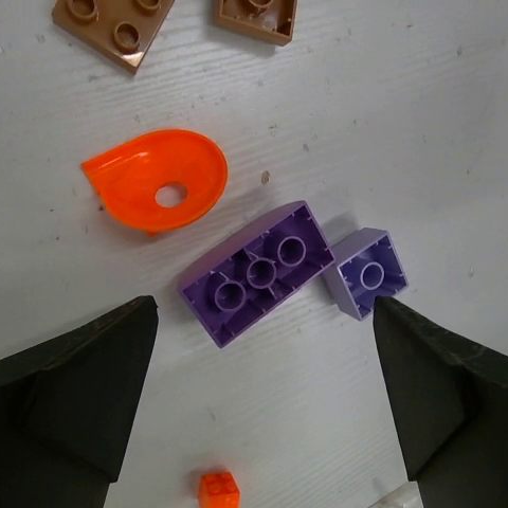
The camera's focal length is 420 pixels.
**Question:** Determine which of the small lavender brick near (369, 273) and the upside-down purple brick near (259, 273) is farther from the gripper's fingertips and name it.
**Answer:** The small lavender brick

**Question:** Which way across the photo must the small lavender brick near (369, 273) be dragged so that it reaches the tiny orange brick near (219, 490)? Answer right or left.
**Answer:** Left

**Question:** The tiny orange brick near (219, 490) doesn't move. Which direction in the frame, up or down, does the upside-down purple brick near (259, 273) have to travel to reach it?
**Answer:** Down

